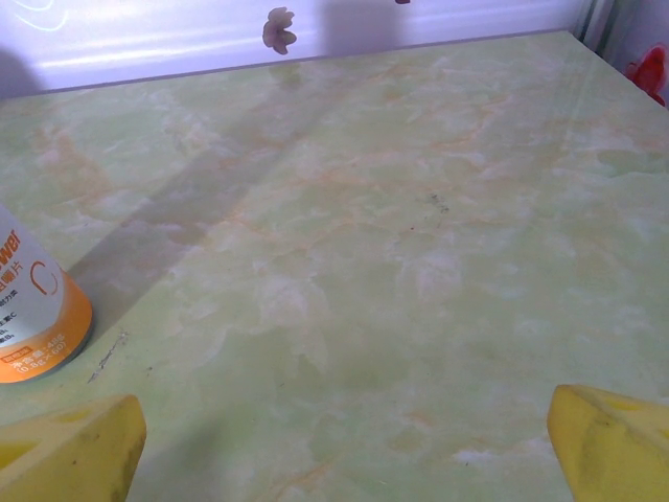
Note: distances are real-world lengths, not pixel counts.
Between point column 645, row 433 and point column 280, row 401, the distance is 5.2 inches.
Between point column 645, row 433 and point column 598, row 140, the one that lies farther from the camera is point column 598, row 140.
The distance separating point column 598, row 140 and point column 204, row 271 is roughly 10.6 inches.
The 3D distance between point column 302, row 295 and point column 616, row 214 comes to 7.1 inches.
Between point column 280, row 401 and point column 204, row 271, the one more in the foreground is point column 280, row 401.
